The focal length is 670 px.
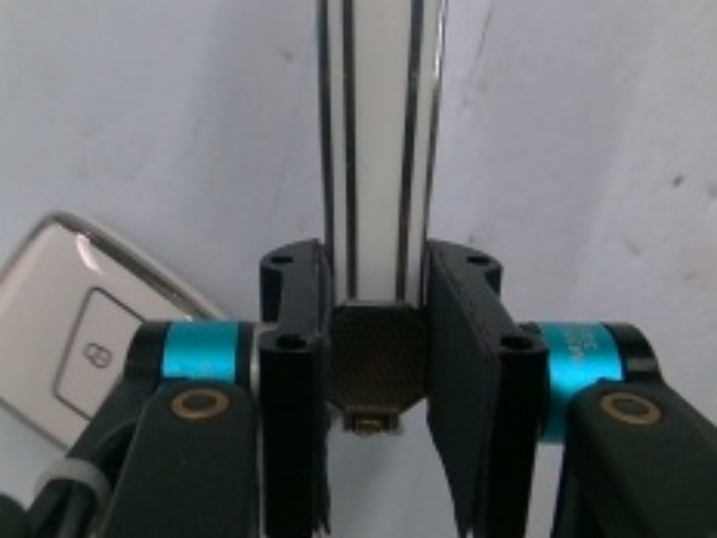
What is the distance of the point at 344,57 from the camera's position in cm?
7.7

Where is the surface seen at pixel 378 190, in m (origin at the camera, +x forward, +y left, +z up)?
(0.081, -0.002, 0.010)

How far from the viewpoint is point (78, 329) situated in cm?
12.3

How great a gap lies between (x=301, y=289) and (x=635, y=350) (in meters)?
0.040

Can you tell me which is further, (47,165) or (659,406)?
(47,165)

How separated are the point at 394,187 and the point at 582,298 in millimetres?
74

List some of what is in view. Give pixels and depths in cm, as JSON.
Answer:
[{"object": "car key fob", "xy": [69, 344], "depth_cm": 12.3}]

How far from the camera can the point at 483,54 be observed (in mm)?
140

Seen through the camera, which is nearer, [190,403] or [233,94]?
[190,403]

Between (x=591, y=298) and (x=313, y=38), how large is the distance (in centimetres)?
7.9

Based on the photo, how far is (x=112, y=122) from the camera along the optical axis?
0.138 m

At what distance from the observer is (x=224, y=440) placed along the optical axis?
0.061 meters

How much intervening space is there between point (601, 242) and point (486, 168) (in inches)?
1.09

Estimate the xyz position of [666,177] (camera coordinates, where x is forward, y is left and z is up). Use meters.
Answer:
(0.141, -0.062, 0.019)

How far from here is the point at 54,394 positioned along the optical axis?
0.123 metres

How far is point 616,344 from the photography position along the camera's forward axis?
0.081 meters

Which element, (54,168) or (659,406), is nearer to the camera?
(659,406)

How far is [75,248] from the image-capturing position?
0.123 meters
